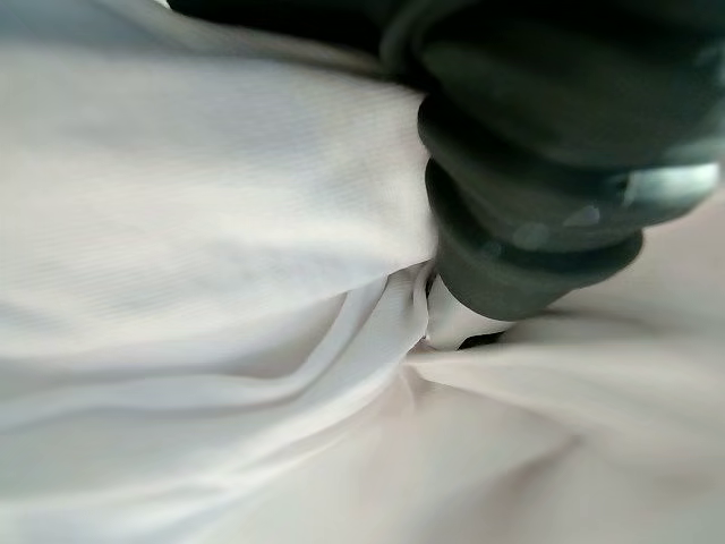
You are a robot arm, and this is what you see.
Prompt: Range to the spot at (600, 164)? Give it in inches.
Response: 3.9 inches

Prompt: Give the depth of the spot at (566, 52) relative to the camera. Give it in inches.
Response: 3.2 inches

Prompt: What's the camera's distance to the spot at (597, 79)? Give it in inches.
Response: 3.3 inches

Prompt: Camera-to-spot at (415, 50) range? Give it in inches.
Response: 3.8 inches

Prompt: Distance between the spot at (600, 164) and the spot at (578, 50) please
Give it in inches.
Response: 1.2 inches

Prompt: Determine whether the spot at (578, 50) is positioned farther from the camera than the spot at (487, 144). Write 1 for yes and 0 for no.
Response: 0

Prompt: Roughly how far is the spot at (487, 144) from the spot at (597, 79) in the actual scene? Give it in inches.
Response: 1.1 inches

